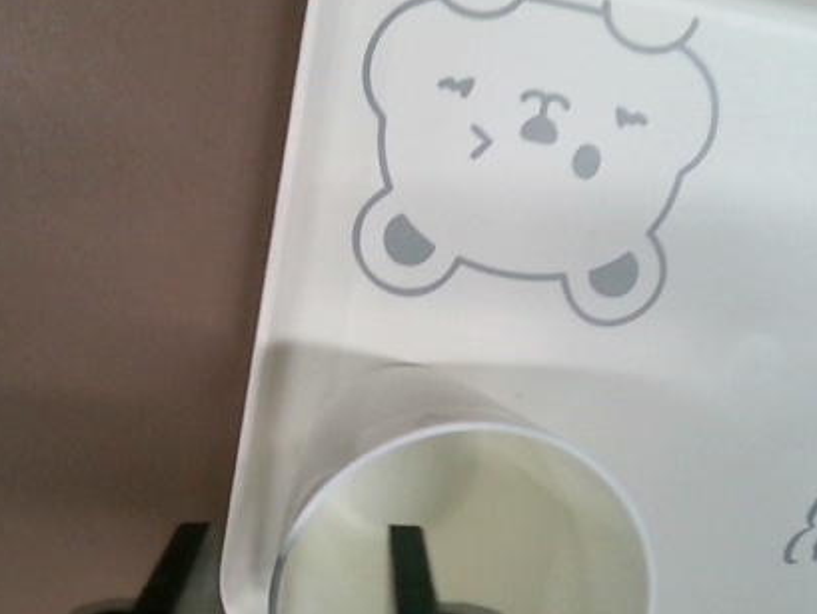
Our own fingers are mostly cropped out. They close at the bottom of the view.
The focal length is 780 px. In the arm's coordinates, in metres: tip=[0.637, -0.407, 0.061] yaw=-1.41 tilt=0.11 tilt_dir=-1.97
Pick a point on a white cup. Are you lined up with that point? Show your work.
White cup: pixel (536, 539)
Going straight down, the gripper lands at: (297, 595)
Gap right in the image ≈ 0.061 m
Gap up in the image ≈ -0.005 m (as if seen from straight overhead; perspective puts the point's pixel above the landing spot)
Image right, in the arm's axes = (cos(yaw), sin(yaw)) = (cos(-1.41), sin(-1.41)) = (0.160, -0.987)
Image up, in the arm's axes = (-sin(yaw), cos(yaw)) = (0.987, 0.160)
Move = gap right * image right + gap up * image up = 0.061 * (0.160, -0.987) + (-0.005) * (0.987, 0.160) = (0.005, -0.061) m
New position = tip + move = (0.637, -0.407) + (0.005, -0.061) = (0.642, -0.468) m
Length of the move = sqrt(0.005^2 + (-0.061)^2) = 0.061 m
Lined up (within 0.02 m)? 0.061 >= 0.02, so no
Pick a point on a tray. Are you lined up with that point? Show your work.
Tray: pixel (640, 185)
Going straight down, the gripper lands at: (297, 595)
Gap right in the image ≈ 0.103 m
Gap up in the image ≈ 0.084 m
Image right, in the arm's axes = (cos(yaw), sin(yaw)) = (cos(-1.41), sin(-1.41)) = (0.160, -0.987)
Image up, in the arm's axes = (-sin(yaw), cos(yaw)) = (0.987, 0.160)
Move = gap right * image right + gap up * image up = 0.103 * (0.160, -0.987) + 0.084 * (0.987, 0.160) = (0.099, -0.088) m
New position = tip + move = (0.637, -0.407) + (0.099, -0.088) = (0.736, -0.495) m
Length of the move = sqrt(0.099^2 + (-0.088)^2) = 0.132 m
Lined up (within 0.02 m)? 0.132 >= 0.02, so no
